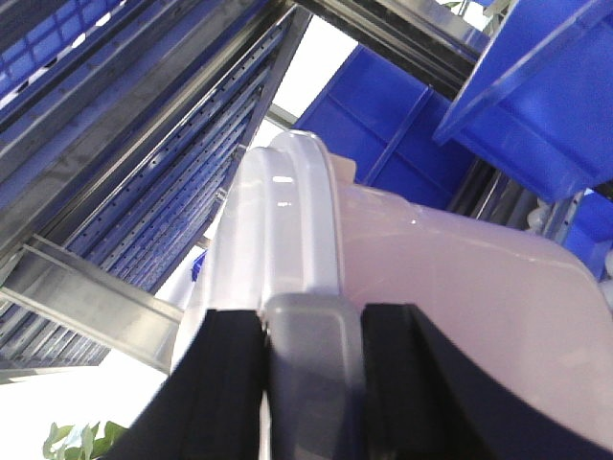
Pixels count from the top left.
| the bin at (460, 298) distance to camera | 150mm. |
| nearer to lens (the grey handle clip at (311, 346) / the spot at (183, 241)) | The grey handle clip at (311, 346). |
| Distance (the spot at (307, 324), the bin at (460, 298)) | 74mm. |
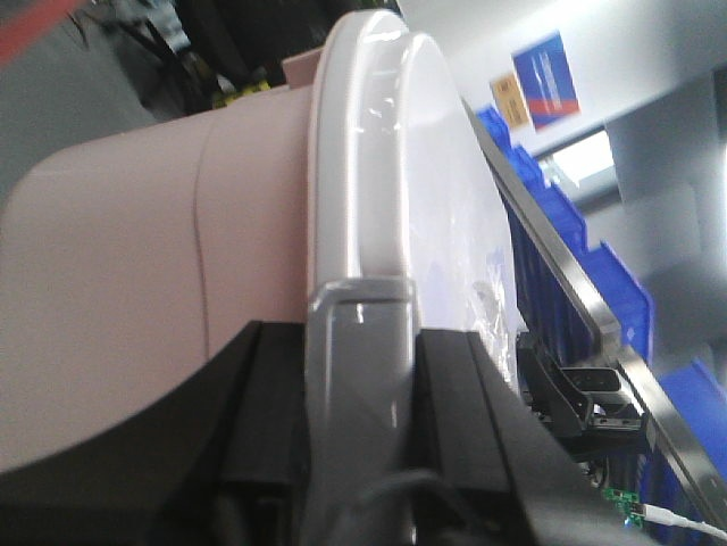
| the grey handle at (358, 398) distance to camera | 91mm. |
| nearer to lens (the spot at (453, 258) / the spot at (487, 228)) | The spot at (453, 258). |
| Distance (the grey handle at (358, 398), the spot at (411, 429)) | 10mm. |
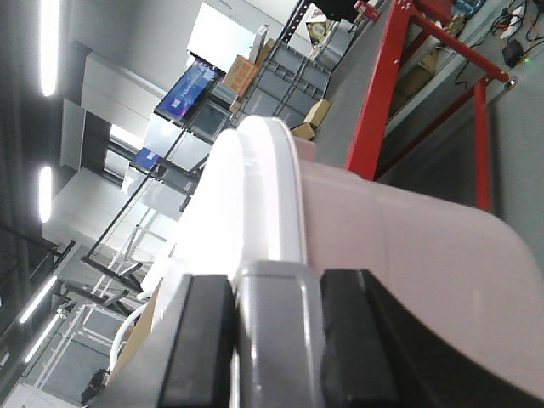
| the bin at (399, 246) distance to camera | 171mm. |
| nearer to lens (the spot at (253, 318) / the spot at (516, 352)) | The spot at (253, 318). |
| Distance (the bin at (399, 246), the spot at (359, 337)) | 95mm. |
